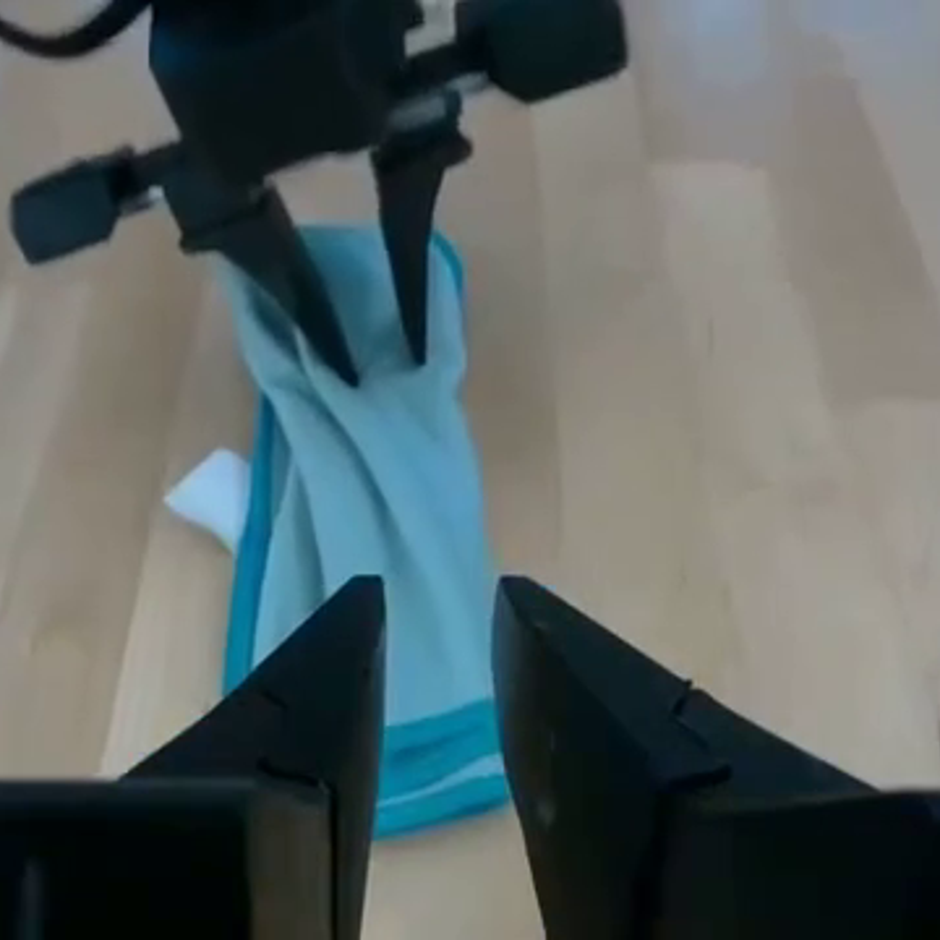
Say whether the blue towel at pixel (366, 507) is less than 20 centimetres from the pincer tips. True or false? True.
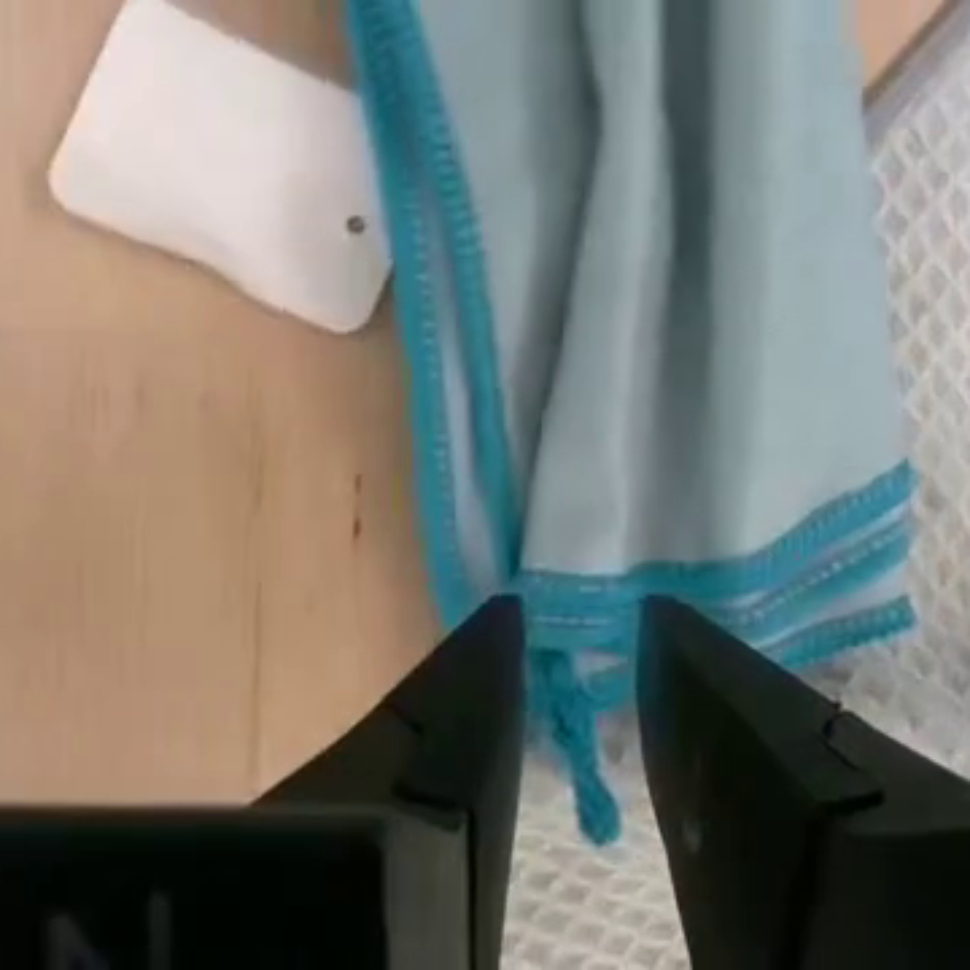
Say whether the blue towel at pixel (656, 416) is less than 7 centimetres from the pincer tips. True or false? True.
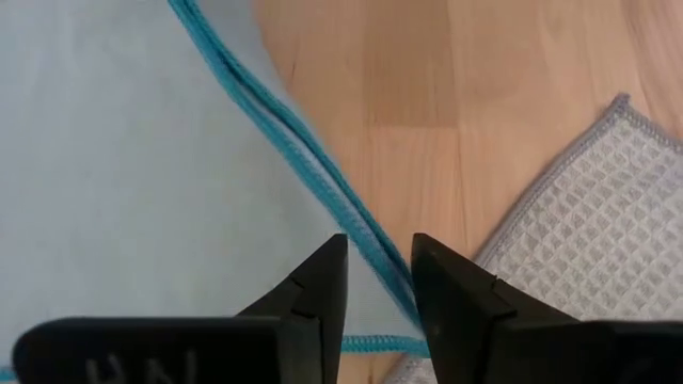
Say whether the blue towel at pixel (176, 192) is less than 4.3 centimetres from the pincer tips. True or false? False.
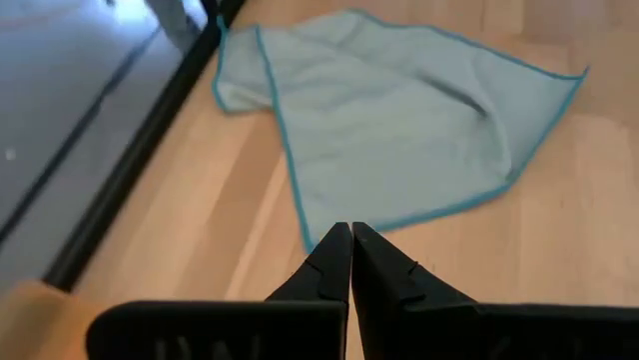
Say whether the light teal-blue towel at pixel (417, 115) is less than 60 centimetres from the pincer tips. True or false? True.
